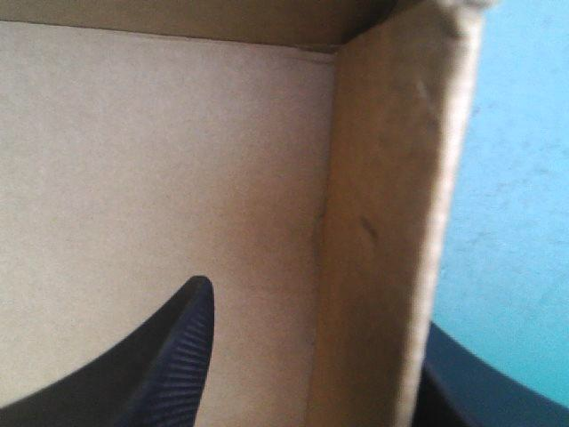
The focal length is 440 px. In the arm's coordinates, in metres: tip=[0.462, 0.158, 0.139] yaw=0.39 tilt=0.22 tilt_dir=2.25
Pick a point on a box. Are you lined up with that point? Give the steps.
Box: at (276, 160)
Spot straight below the gripper: (294, 255)
Gap right in the picture ≈ -0.009 m
Gap up in the picture ≈ 0.037 m
Picture right, in the arm's axes = (cos(yaw), sin(yaw)) = (cos(0.39), sin(0.39)) = (0.925, 0.380)
Picture up, in the arm's axes = (-sin(yaw), cos(yaw)) = (-0.380, 0.925)
Move = gap right · picture right + gap up · picture up = -0.009 · (0.925, 0.380) + 0.037 · (-0.380, 0.925) = (-0.022, 0.031) m
New position = tip + move = (0.462, 0.158) + (-0.022, 0.031) = (0.440, 0.189) m
Length of the move = √((-0.022)² + 0.031²) = 0.038 m
Lined up (within 0.02 m)? 0.038 ≥ 0.02, so no
